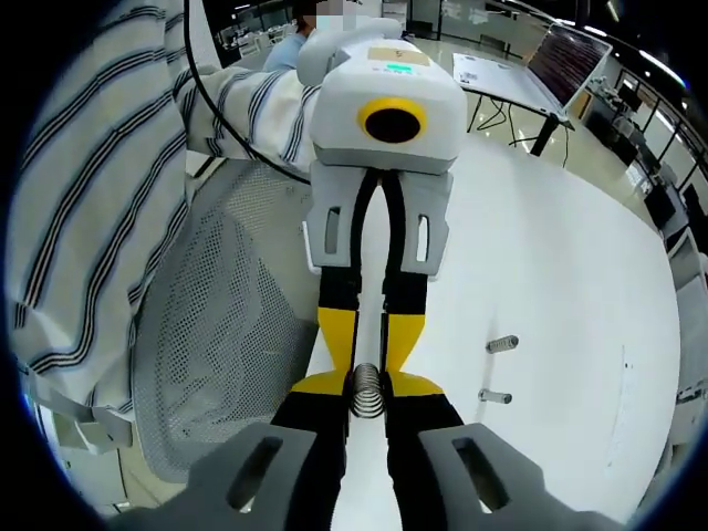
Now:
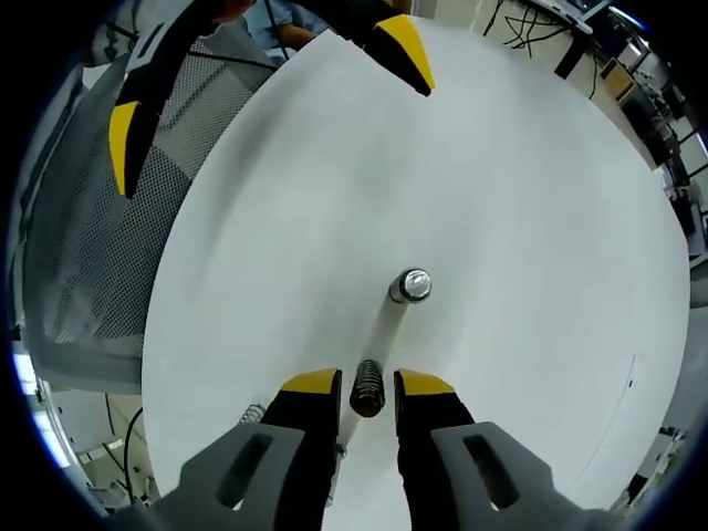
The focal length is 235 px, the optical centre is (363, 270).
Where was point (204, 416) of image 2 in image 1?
[372, 462]
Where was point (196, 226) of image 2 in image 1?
hidden
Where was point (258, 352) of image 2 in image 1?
hidden
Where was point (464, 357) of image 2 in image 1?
[523, 373]
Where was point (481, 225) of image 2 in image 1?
[518, 305]
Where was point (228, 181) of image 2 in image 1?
[371, 297]
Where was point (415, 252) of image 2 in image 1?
[492, 328]
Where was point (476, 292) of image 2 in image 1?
[522, 340]
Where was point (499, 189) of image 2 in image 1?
[523, 281]
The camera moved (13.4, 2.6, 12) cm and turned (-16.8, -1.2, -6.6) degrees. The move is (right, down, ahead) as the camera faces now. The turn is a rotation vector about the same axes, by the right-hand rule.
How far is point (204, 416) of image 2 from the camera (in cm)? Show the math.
In image 1: (372, 462)
Lens distortion: too large to triangulate
Estimated depth ≈ 14.0 cm
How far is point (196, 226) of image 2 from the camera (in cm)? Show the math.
In image 1: hidden, so can't triangulate
Estimated depth ≈ 16.4 cm
